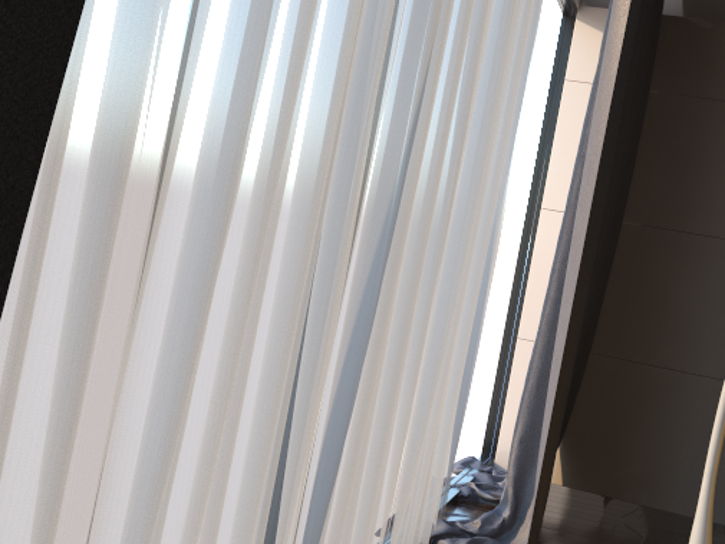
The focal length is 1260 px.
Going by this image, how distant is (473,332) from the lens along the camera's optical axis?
4.84 m

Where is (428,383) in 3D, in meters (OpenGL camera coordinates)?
(0.21, -0.36, -4.10)

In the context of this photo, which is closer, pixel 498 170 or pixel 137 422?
pixel 137 422

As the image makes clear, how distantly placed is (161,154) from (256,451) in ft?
2.67

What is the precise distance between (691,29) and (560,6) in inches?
27.7

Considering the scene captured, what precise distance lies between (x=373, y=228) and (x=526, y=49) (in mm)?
1987

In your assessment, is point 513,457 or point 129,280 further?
point 513,457

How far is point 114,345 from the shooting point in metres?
1.82

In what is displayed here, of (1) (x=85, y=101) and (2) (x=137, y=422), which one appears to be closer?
(1) (x=85, y=101)

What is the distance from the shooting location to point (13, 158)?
1144 millimetres

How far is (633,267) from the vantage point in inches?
250

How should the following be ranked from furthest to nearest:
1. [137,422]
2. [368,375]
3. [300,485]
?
[368,375] > [300,485] > [137,422]

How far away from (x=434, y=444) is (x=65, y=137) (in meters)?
3.07

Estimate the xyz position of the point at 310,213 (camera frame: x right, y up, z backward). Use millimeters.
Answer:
(-95, 113, -2465)

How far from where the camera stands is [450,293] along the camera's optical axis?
4.10 m

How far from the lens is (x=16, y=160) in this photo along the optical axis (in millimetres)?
1144

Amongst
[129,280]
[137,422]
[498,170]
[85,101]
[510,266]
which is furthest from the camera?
[510,266]

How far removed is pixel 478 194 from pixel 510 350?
2.76m

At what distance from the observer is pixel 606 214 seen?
5.31 m

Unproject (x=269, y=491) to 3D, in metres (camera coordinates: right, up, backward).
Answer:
(-0.18, -0.44, -2.63)

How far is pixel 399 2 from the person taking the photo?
292cm

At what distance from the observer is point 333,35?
244cm

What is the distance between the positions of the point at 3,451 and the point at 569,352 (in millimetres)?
3354
